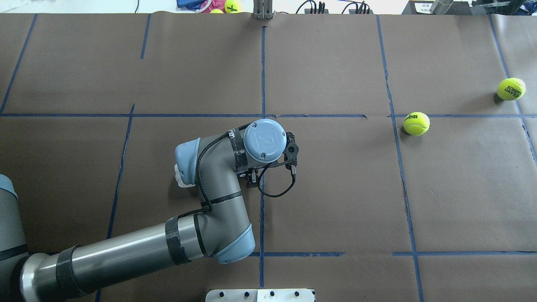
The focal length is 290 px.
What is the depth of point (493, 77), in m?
0.95
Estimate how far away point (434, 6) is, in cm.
108.2
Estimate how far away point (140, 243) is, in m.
0.47
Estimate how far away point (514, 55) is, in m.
0.98
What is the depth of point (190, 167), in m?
0.49
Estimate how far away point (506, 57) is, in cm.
98.2
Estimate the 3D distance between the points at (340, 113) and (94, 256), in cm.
71.8
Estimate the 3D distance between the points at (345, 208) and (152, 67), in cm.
74.0
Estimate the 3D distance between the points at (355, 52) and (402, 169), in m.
0.42
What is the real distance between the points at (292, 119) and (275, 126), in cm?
39.5
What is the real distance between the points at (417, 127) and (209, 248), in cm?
65.9
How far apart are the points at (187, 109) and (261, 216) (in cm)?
39.6
